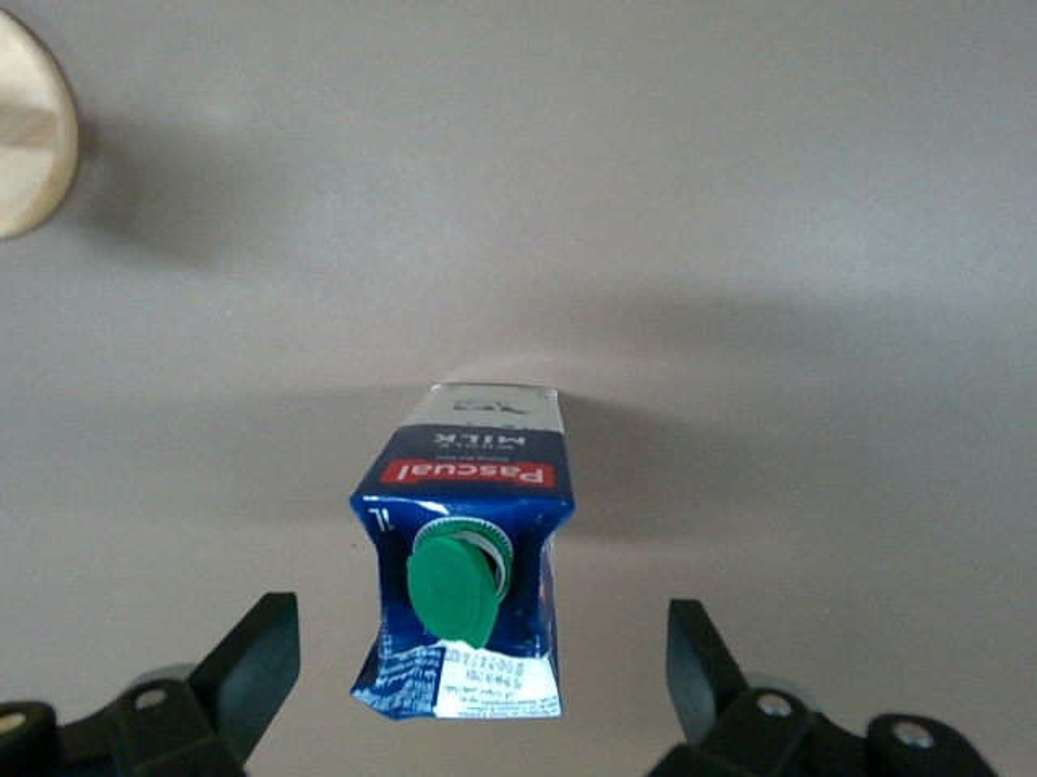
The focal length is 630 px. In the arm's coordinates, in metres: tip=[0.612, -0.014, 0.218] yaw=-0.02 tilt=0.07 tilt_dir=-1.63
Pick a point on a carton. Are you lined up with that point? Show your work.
Carton: pixel (465, 536)
Spot straight below the gripper: (487, 608)
Offset right in the image ≈ -0.006 m
Offset up in the image ≈ 0.015 m
Image right, in the arm's axes = (cos(yaw), sin(yaw)) = (cos(-0.02), sin(-0.02)) = (1.000, -0.020)
Image up, in the arm's axes = (-sin(yaw), cos(yaw)) = (0.020, 1.000)
Move = offset right * image right + offset up * image up = -0.006 * (1.000, -0.020) + 0.015 * (0.020, 1.000) = (-0.006, 0.015) m
Goal = tip + move = (0.612, -0.014) + (-0.006, 0.015) = (0.606, 0.001) m
Length of the move = sqrt((-0.006)^2 + 0.015^2) = 0.016 m
Lined up (within 0.02 m)? 0.016 < 0.02, so yes
